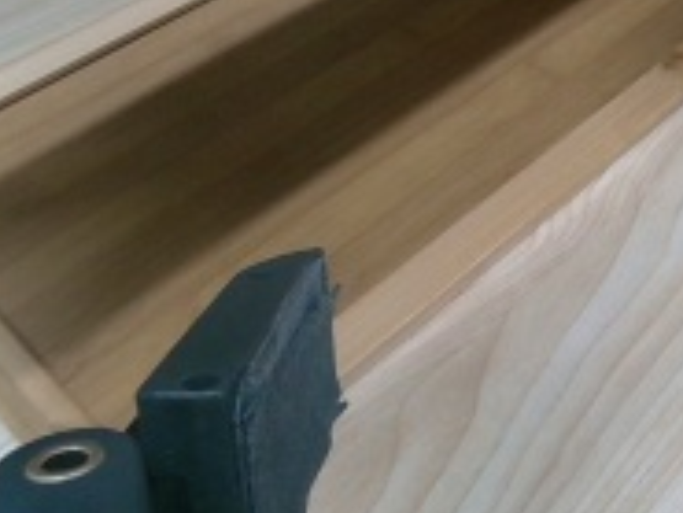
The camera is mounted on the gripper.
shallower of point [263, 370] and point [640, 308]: point [263, 370]
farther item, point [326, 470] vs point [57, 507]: point [326, 470]
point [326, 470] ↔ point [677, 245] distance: 160 millimeters
